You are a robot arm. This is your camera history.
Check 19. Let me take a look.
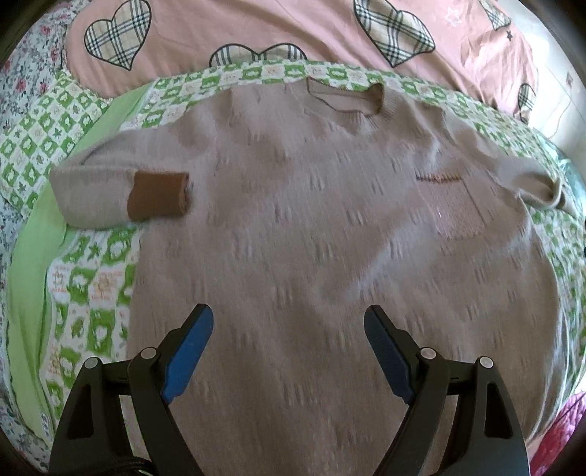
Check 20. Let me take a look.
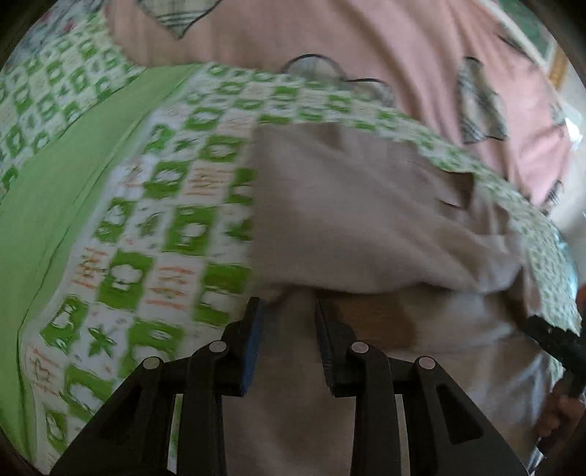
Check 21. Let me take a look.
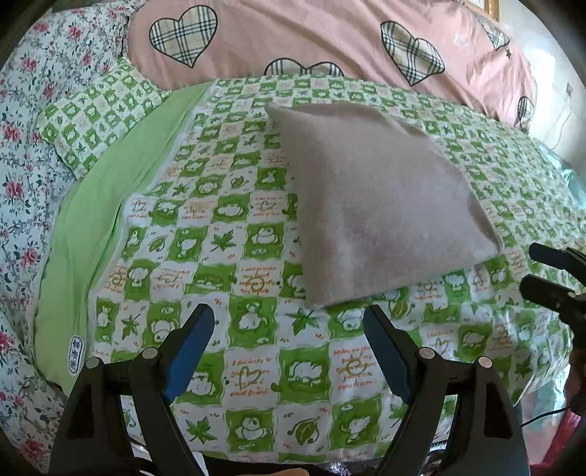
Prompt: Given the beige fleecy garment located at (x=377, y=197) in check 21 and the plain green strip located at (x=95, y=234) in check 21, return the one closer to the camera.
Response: the beige fleecy garment

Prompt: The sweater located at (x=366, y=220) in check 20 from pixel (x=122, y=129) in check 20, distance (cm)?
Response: 29 cm

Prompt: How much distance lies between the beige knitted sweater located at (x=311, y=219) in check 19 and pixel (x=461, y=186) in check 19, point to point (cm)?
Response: 21 cm

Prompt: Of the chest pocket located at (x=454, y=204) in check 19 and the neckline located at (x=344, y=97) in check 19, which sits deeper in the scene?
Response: the neckline

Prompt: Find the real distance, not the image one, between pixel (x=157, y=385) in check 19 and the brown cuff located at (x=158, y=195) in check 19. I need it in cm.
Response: 18 cm

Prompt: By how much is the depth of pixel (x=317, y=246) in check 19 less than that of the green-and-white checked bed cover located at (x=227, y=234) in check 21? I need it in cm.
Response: 4 cm

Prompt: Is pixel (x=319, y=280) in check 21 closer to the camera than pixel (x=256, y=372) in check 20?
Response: no

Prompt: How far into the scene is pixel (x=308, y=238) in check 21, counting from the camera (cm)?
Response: 18 cm

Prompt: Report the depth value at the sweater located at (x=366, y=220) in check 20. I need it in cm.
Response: 16 cm

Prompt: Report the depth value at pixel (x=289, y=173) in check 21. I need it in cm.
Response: 28 cm

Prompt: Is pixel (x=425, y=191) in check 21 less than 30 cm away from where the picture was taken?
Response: yes

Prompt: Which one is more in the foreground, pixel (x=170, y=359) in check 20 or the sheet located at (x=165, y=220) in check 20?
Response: pixel (x=170, y=359) in check 20

